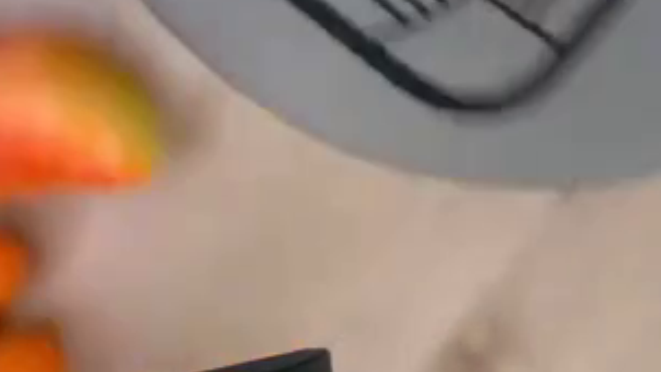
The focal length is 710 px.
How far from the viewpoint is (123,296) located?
329 mm

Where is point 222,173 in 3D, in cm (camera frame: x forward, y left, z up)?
(30.7, 4.2, 0.4)

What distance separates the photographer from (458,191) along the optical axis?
285 millimetres

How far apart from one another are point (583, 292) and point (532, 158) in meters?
0.061

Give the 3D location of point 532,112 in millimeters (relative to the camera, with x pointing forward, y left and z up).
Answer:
(270, -79, 29)

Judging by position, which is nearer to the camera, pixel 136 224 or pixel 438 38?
pixel 438 38

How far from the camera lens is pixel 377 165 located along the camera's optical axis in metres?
0.291

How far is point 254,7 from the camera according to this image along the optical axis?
11.33 inches

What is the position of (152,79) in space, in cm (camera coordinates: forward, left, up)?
(30.4, 6.8, 4.1)

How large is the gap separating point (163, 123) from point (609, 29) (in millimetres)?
180

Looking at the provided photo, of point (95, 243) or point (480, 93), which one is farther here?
point (95, 243)

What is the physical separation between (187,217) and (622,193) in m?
0.180

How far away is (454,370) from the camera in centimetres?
30.2

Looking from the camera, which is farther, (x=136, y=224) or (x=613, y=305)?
(x=136, y=224)

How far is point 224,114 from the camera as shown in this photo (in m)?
0.301

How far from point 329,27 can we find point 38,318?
185 millimetres

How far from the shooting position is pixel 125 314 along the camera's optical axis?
1.085 ft

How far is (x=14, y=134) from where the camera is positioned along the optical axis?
0.872 feet

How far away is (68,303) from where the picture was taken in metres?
0.336

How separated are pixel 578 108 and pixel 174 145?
163 mm

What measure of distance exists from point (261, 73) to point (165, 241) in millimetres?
85
